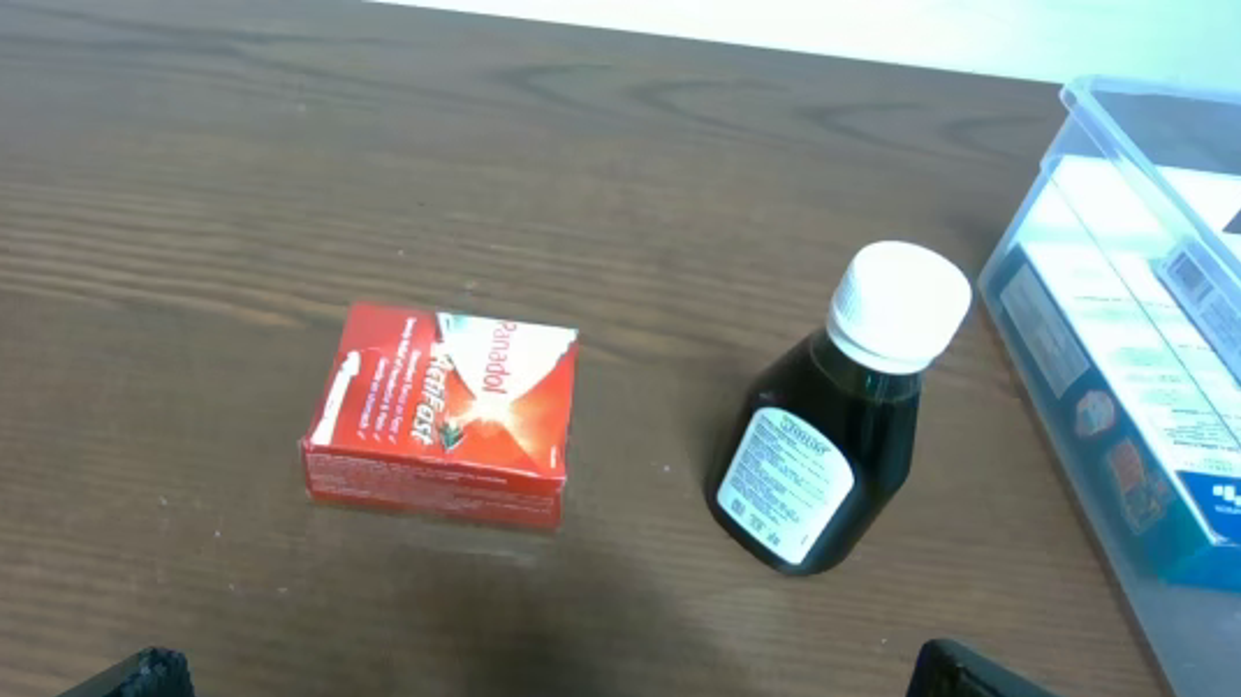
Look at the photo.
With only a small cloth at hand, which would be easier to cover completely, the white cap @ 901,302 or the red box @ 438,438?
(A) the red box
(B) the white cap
B

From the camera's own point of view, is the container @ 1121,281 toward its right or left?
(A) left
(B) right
B

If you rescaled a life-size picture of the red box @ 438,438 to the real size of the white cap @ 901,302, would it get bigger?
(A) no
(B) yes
A

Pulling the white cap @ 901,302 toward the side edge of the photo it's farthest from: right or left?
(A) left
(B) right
A

